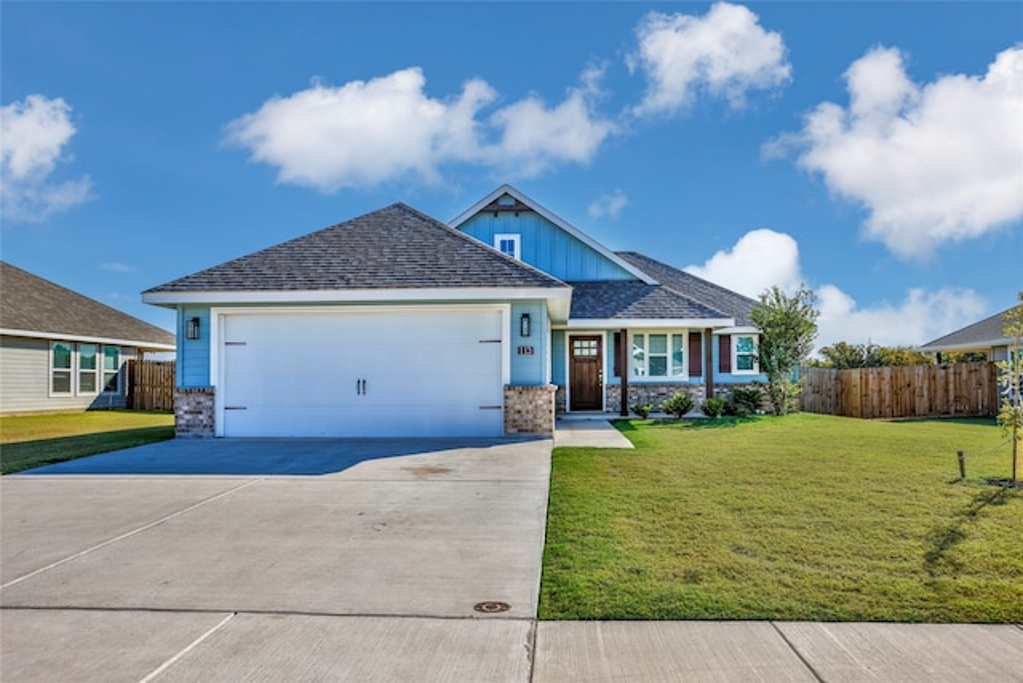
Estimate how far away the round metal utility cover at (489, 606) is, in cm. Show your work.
Edges: (473, 607), (511, 607)
Real size ≈ 23.2 cm
Size in pixels = 511 - 473 = 38 px
Focal length ≈ 610 px
Depth = focal length · real size / size in pixels = 610 · 23.2 / 38 = 372.4 cm
